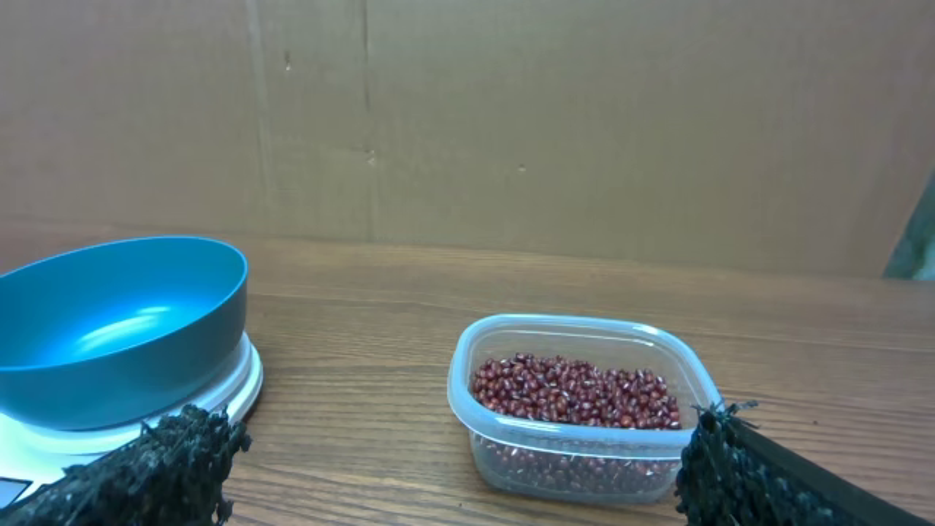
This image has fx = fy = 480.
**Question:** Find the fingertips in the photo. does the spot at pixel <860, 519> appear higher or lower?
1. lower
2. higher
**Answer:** 1

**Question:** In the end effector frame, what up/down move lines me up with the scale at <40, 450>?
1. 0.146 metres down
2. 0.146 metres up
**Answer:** 1

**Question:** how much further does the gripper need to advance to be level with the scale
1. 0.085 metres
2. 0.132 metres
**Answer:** 2

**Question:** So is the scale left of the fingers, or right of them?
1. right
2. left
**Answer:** 2

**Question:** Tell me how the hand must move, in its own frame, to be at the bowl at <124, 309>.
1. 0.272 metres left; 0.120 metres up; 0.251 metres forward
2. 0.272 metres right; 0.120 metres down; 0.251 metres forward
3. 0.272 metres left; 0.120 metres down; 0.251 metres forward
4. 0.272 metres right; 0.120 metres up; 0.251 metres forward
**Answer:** 3

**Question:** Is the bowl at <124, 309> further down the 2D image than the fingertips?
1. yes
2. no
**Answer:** 2

